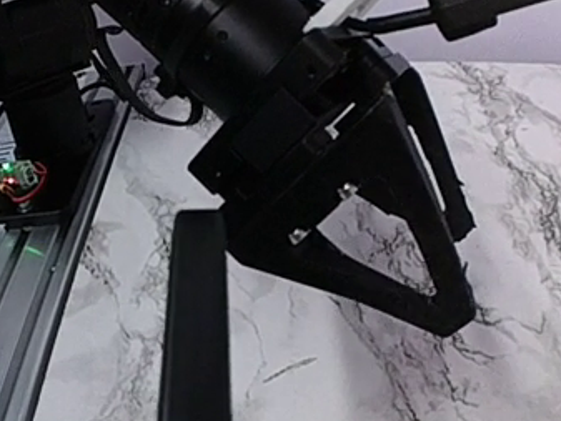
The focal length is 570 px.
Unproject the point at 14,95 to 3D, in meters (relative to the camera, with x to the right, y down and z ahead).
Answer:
(-0.193, -0.089, 0.387)

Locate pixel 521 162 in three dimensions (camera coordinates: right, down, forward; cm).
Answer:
(18.9, -4.1, 42.6)

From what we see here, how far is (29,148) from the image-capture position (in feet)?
1.373

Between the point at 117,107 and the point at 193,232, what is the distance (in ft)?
1.560

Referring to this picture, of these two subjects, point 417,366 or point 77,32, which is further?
point 77,32

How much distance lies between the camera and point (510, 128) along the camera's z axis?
47.2 cm

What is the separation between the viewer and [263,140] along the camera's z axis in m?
0.174

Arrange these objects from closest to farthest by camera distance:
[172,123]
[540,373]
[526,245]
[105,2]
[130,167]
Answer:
[105,2] < [540,373] < [526,245] < [130,167] < [172,123]

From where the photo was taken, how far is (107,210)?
0.383 meters

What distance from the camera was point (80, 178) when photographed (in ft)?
1.328

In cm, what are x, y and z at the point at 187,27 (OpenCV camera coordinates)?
(-3.2, -6.6, 19.7)

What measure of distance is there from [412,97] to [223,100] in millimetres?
94

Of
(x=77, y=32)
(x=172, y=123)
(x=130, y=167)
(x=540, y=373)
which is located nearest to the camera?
(x=540, y=373)

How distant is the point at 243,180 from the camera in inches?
7.04

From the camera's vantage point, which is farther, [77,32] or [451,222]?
[77,32]

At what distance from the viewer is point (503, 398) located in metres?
0.244

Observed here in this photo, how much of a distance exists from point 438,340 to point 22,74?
0.316m

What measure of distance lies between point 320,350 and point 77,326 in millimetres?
130

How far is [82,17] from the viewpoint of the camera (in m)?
0.376

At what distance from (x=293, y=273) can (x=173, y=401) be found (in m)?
0.110

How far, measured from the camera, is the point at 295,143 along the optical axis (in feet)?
0.558

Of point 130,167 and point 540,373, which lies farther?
point 130,167

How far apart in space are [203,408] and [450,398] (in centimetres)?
20.8
